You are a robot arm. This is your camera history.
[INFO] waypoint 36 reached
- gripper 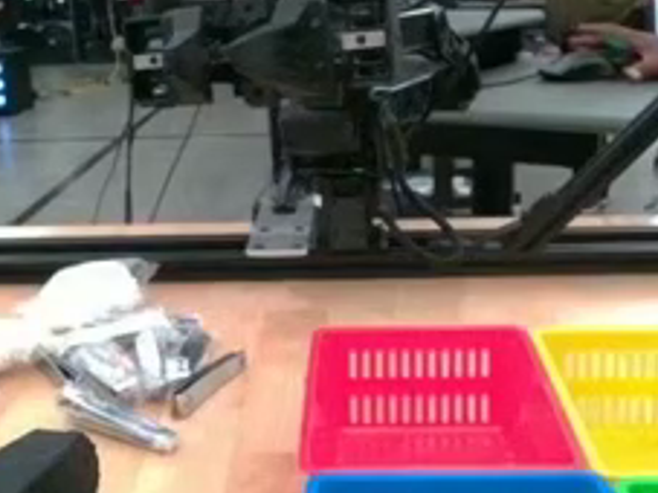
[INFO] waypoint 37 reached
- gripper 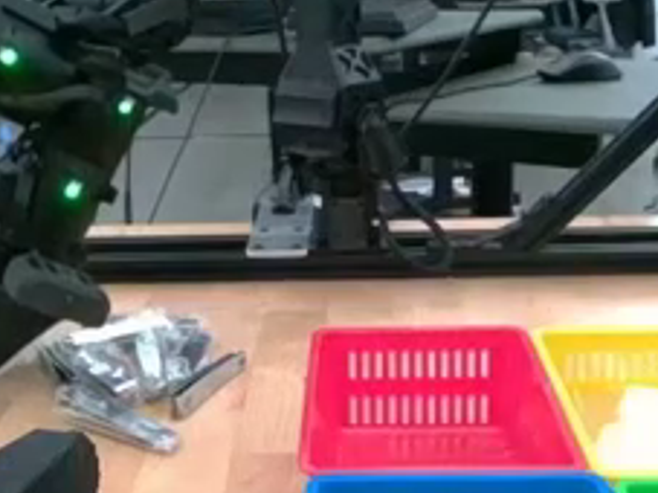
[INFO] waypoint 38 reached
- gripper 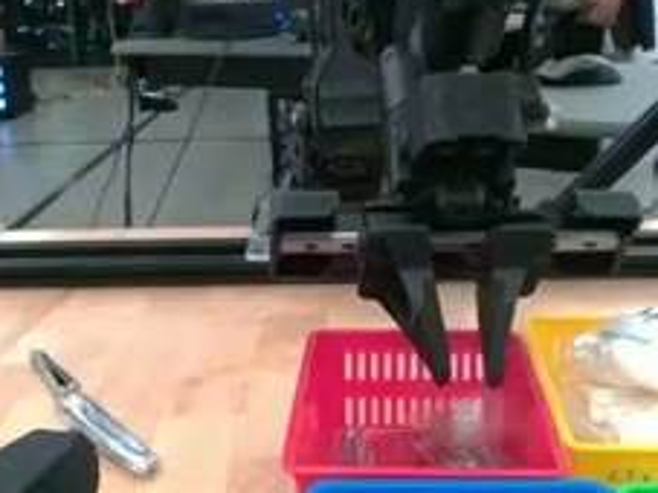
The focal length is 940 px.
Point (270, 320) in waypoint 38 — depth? About 27.6 in
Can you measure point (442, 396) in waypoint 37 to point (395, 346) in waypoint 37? About 1.6 in
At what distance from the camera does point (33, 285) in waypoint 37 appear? About 20.8 in
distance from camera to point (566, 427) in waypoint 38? About 15.9 in
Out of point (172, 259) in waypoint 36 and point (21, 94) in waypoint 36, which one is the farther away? Point (21, 94) in waypoint 36
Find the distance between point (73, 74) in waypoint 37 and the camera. About 20.9 in
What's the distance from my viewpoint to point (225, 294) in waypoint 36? About 30.1 in
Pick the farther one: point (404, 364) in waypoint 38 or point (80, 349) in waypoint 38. Point (80, 349) in waypoint 38
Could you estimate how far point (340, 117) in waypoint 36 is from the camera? About 28.2 in
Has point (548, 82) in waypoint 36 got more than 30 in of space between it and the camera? Yes
